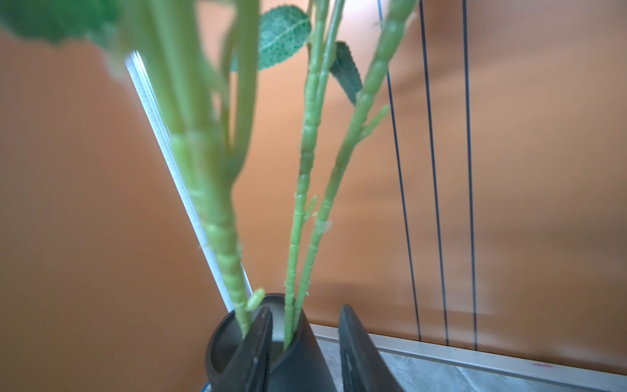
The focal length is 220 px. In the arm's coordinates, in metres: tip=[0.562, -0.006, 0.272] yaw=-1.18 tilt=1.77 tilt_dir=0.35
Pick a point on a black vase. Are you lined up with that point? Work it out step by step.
Black vase: pixel (217, 350)
Where the gripper would land, going straight down: (307, 316)
Offset right in the picture ≈ -0.075 m
Offset up in the picture ≈ 0.043 m (measured in the arm's xy plane; from this camera angle, the point appears below the landing spot)
Picture right, in the arm's axes = (cos(yaw), sin(yaw)) = (cos(-1.18), sin(-1.18)) = (0.381, -0.925)
Picture up, in the arm's axes = (-sin(yaw), cos(yaw)) = (0.925, 0.381)
Move = offset right * picture right + offset up * picture up = -0.075 * (0.381, -0.925) + 0.043 * (0.925, 0.381) = (0.011, 0.086) m
Goal = tip + move = (0.562, -0.006) + (0.011, 0.086) = (0.573, 0.080) m
Length of the move = sqrt(0.011^2 + 0.086^2) = 0.087 m
Lined up (within 0.02 m)? 0.087 >= 0.02, so no
